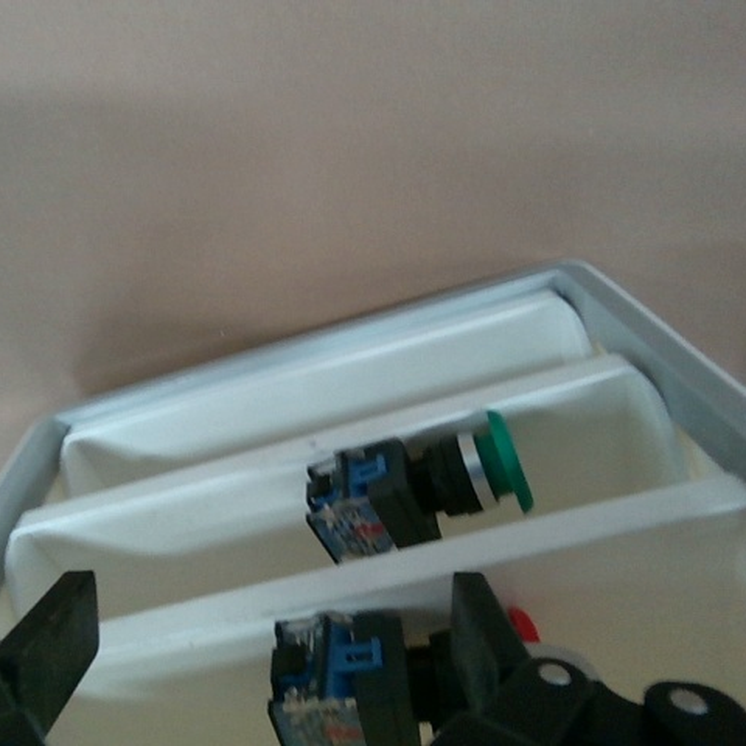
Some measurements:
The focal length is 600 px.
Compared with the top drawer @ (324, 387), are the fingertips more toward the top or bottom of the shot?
Bottom.
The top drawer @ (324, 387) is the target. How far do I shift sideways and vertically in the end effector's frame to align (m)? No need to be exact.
0.02 m to the right, 0.05 m up.
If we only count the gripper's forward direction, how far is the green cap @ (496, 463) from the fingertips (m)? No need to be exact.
About 0.04 m.
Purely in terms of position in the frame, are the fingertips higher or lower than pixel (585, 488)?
Lower.
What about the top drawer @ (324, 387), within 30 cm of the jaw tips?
Yes.
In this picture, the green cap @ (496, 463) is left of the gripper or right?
Right.
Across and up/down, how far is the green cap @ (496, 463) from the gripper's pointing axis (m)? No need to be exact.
0.07 m to the right, 0.03 m up.
